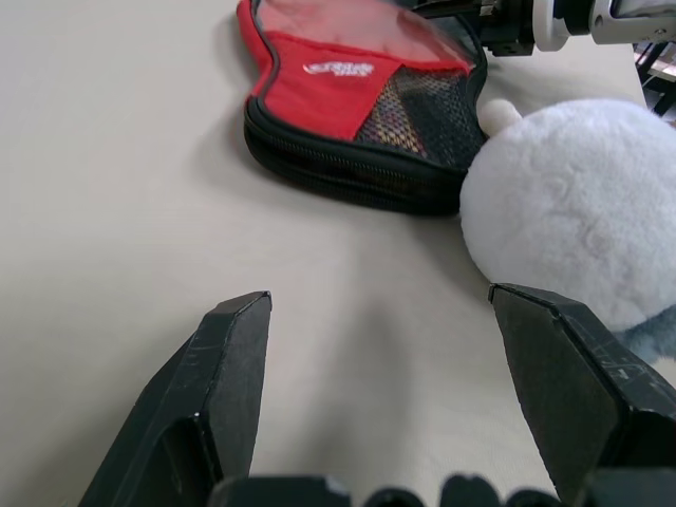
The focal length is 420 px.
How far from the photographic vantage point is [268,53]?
20.9 centimetres

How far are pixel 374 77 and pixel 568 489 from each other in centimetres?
19.0

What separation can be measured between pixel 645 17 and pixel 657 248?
18.2 cm

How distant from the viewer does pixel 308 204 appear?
0.178 meters

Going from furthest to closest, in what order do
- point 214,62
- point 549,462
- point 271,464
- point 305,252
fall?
1. point 214,62
2. point 305,252
3. point 271,464
4. point 549,462

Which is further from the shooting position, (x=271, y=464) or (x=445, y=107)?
(x=445, y=107)

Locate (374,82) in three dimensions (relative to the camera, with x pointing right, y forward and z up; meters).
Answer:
(0.018, 0.205, 0.086)

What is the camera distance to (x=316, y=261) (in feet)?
0.523

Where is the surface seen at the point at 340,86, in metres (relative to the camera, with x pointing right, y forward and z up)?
(0.002, 0.198, 0.081)

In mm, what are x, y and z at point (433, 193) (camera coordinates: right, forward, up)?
(39, 171, 26)

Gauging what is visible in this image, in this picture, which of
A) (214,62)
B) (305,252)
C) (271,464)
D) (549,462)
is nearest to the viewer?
(549,462)

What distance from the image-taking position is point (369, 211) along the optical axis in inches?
7.12

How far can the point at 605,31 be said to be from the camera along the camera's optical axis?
0.767 ft

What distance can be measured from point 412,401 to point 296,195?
0.097 metres

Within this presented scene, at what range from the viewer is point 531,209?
13.6cm

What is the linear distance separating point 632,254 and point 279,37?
19.3 cm

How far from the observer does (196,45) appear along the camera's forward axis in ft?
0.806

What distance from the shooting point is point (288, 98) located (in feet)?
0.600

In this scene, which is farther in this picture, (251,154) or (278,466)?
(251,154)

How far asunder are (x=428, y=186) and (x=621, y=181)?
0.066 m

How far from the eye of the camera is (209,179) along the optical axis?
0.175 metres

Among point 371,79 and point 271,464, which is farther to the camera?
point 371,79

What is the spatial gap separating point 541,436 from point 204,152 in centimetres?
16.6
